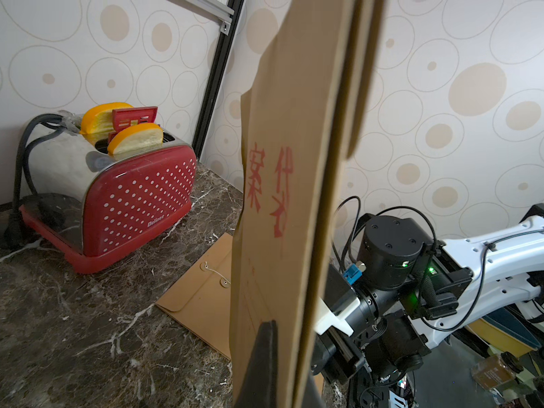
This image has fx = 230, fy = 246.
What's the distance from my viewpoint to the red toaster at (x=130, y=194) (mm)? 383 mm
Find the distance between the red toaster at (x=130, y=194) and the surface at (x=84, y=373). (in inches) 9.4 in
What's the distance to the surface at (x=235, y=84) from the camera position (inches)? 29.8 in
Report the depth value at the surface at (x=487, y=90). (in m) 0.516 m
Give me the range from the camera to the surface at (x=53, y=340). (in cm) 32.4 cm
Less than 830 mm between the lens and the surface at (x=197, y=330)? yep
